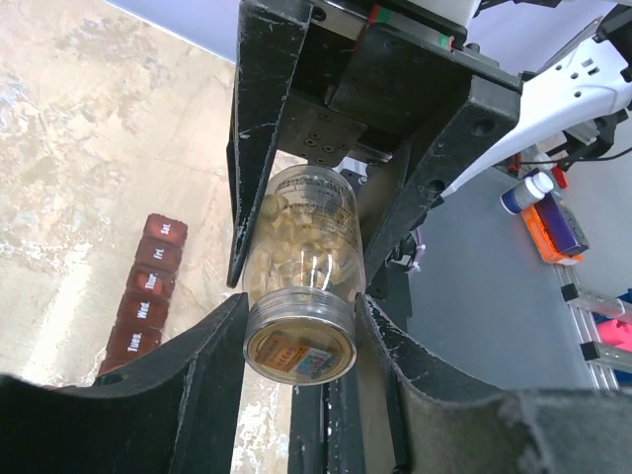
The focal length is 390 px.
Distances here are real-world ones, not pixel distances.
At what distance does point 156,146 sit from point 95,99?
0.085 metres

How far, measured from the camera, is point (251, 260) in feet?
0.511

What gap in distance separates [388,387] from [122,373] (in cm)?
5.0

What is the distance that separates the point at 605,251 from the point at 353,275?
7.786 ft

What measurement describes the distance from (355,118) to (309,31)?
39 mm

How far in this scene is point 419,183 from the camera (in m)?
0.153

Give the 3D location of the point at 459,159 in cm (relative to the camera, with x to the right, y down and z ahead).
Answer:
(5.2, -3.0, 14.4)

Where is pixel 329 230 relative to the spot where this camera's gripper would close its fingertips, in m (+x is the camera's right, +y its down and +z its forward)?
(0.011, -0.028, 0.004)

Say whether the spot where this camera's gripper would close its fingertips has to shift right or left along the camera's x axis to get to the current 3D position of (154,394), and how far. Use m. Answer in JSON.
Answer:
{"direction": "left", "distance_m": 0.017}

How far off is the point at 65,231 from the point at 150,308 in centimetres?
11.2

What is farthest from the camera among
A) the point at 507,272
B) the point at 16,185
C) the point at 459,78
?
the point at 507,272

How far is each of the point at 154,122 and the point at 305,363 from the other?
426mm

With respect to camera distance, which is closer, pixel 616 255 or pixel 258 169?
pixel 258 169

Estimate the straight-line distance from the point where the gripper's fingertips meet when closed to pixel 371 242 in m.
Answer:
0.048

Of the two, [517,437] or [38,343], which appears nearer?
[517,437]

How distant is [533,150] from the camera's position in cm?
94.9

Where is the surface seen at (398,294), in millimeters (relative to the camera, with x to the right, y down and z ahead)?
(102, 74, 518)

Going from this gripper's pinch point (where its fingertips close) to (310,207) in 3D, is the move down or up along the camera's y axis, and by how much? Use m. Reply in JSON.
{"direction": "up", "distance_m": 0.038}

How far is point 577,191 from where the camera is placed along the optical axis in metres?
2.168

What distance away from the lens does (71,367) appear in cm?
30.8

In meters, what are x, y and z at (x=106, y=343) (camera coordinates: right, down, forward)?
(-0.186, 0.089, 0.328)

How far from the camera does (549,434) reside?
32mm

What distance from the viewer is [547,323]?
2.181ft

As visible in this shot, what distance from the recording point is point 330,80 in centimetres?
14.2

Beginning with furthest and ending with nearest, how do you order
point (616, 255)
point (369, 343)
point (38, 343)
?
point (616, 255)
point (38, 343)
point (369, 343)

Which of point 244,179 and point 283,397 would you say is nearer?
point 244,179

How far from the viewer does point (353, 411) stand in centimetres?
8.6
